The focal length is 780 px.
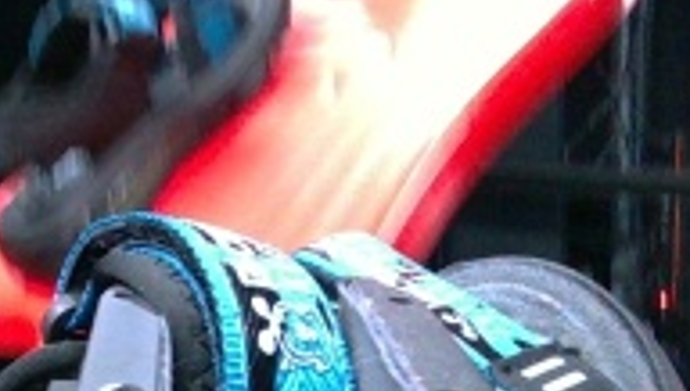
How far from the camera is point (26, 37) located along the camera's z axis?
129.5cm

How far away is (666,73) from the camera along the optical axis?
1960mm

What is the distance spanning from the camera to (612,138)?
6.471 ft

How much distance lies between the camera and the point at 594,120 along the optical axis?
1.954 metres

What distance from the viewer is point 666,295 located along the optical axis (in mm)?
2143

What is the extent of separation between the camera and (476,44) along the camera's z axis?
0.318m

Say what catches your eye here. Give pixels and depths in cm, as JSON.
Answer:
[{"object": "strap", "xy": [282, 389], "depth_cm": 9.0}]
